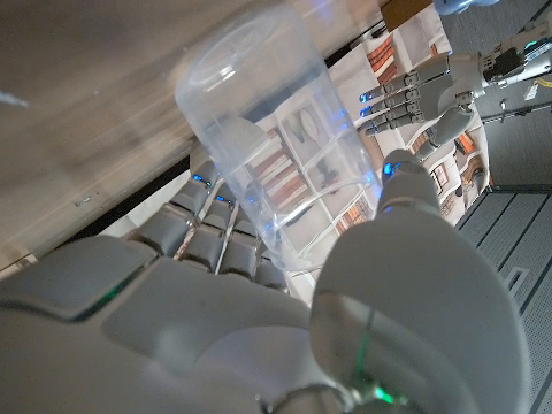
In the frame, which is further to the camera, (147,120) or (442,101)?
(442,101)

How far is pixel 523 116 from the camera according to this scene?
1705mm

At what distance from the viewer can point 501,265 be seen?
5.299 ft

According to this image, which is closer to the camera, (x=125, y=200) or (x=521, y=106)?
(x=125, y=200)

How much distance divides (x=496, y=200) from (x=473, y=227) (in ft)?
1.082

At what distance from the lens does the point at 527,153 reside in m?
1.813

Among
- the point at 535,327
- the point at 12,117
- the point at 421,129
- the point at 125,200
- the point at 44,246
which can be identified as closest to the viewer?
the point at 12,117

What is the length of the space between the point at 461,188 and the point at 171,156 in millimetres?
1223

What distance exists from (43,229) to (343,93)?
32.41 inches

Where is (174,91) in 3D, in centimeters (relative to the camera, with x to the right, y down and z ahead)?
(-5.0, -5.2, 12.8)

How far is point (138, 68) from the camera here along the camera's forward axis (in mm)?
84

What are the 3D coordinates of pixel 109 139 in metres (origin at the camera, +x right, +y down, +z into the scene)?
(-0.083, -0.031, 0.131)

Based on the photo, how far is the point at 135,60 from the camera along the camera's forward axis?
0.078m

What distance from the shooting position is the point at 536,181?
186.6 centimetres

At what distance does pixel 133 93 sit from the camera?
0.099 meters

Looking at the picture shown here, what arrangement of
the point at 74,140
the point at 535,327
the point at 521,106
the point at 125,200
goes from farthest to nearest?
the point at 521,106 → the point at 535,327 → the point at 125,200 → the point at 74,140

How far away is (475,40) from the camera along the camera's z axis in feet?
5.682

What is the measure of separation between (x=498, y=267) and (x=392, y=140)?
1385 millimetres

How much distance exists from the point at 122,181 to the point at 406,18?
46.7 centimetres

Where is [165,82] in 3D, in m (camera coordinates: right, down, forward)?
(-0.046, -0.048, 0.109)

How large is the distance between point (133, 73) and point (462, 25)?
2.406m

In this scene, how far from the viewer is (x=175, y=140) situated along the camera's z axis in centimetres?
28.8

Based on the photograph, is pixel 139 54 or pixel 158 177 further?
pixel 158 177
